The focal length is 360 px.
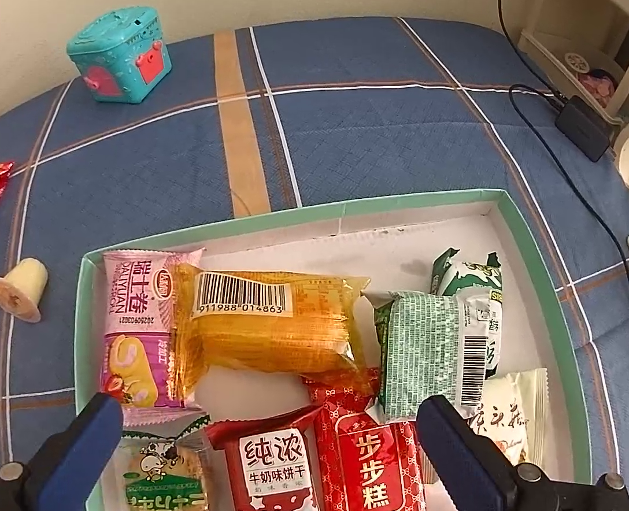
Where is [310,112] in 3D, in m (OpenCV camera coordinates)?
(0.000, -0.120, 0.282)

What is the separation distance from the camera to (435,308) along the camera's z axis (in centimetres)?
15.7

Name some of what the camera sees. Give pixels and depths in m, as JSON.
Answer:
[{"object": "pale pack", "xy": [511, 419], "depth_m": 0.162}, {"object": "yellow pack", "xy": [265, 327], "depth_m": 0.151}, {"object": "green pack", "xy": [430, 350], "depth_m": 0.152}, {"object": "pink swiss roll", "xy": [136, 330], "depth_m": 0.160}, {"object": "red pack", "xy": [375, 492], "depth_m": 0.151}, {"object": "milk biscuit pack", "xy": [274, 480], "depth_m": 0.142}]

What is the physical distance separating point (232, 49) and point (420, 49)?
21.3 cm

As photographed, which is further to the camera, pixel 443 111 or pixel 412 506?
pixel 443 111

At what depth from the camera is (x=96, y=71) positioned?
0.259 meters

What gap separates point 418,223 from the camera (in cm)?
23.7

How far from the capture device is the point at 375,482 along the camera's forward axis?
15.4cm

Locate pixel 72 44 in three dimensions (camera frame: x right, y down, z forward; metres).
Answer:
(-0.216, -0.210, 0.234)

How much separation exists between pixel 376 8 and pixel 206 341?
47.3 centimetres

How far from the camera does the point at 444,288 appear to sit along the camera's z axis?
0.191m

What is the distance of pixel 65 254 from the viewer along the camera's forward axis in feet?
0.715

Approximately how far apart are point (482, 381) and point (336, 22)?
0.420 m

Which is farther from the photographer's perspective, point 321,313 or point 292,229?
point 292,229

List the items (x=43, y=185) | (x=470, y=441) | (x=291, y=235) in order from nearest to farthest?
(x=470, y=441), (x=291, y=235), (x=43, y=185)

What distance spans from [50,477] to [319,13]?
1.670 feet

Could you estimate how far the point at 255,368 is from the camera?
0.162 metres

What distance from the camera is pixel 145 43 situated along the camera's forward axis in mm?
266
